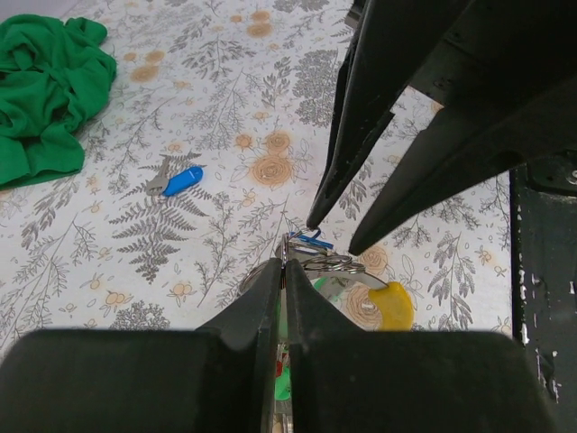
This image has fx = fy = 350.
Prompt: In terms of depth, which comes first from the camera: point [151, 202] or point [299, 308]?
Response: point [299, 308]

Prompt: does point [357, 113] sit further than 7.4 centimeters away from the lens
Reply YES or NO.
Response: YES

Prompt: Less than 60 centimeters from the camera: is that where point [294, 137] is? Reply YES or NO.
Response: YES

Prompt: From this vantage point, how far off is point [271, 104] (cm)? Digits only.
Response: 42.9

Prompt: Range to point [548, 59] (cm)? Digits only.
Response: 8.9

Prompt: Depth estimate for point [141, 46], please. Report lengths in cm. Digits only.
Response: 52.6

